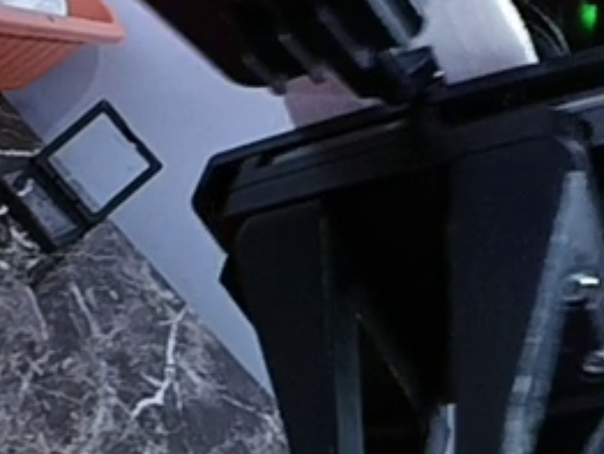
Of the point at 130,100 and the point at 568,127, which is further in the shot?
the point at 130,100

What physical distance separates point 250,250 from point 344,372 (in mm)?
30

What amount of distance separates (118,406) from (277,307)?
0.348m

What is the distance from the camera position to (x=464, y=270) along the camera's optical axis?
0.399 feet

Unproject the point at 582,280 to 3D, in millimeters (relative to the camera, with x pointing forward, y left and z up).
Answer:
(125, -46, -8)

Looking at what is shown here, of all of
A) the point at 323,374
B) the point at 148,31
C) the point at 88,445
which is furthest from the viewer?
the point at 148,31

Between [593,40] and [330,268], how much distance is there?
0.139 metres

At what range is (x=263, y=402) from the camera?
0.643 meters

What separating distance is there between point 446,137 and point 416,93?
15 millimetres

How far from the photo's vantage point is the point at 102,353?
481mm

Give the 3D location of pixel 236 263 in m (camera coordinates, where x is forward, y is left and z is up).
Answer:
(0.158, 0.013, -0.007)

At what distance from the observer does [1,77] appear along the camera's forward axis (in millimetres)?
563

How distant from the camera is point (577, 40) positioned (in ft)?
0.748

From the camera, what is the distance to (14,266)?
1.520ft

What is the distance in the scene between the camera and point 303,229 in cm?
14.0

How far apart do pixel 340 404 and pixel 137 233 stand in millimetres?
599

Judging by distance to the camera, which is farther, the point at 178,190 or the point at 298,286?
the point at 178,190

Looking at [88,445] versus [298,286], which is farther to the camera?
[88,445]

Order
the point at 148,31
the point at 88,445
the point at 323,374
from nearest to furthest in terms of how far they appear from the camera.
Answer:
the point at 323,374, the point at 88,445, the point at 148,31

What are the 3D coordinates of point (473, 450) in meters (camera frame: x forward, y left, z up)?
(0.107, -0.024, -0.031)

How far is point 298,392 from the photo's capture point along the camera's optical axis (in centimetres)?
12.6

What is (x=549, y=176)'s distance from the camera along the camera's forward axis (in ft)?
0.395

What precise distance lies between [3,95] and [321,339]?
24.52 inches
